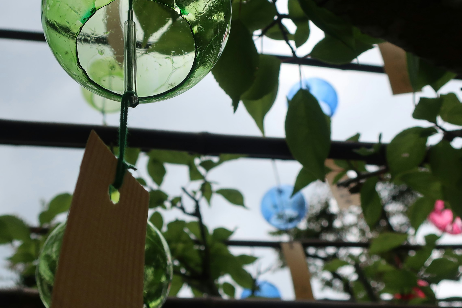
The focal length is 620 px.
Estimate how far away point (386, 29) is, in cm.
40.0
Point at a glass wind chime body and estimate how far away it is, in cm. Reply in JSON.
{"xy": [136, 11], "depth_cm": 28.2}
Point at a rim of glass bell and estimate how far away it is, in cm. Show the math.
Pixel: (141, 98)
Edge pixels: (75, 59), (199, 51)
Size in the image = √((199 - 75)² + (59 - 51)²) = 124 px
Real size ≈ 5.8 cm
Distance = focal length · real size / size in the image = 620 · 5.8 / 124 = 29.0 cm
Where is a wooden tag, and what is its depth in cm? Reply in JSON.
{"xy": [299, 273], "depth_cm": 87.3}
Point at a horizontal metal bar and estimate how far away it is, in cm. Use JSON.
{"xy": [173, 307], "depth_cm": 65.6}
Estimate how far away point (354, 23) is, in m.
0.396
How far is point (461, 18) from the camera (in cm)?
40.8
